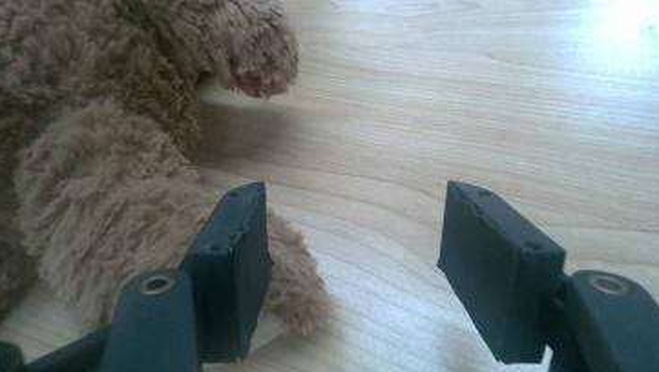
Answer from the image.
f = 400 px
pixel of the wooden desk: x=504, y=108
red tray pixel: red tray not visible
